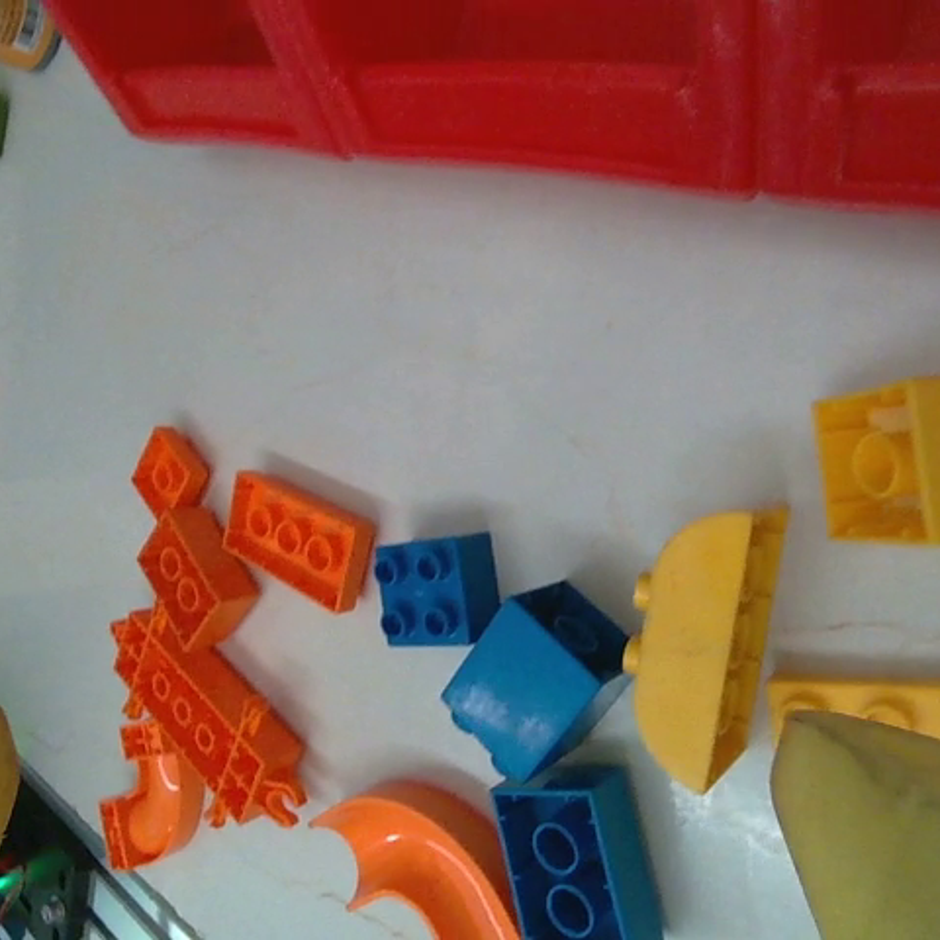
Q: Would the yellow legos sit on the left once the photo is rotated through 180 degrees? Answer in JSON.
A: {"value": "yes"}
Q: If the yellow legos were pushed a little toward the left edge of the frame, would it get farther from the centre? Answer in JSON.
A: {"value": "no"}
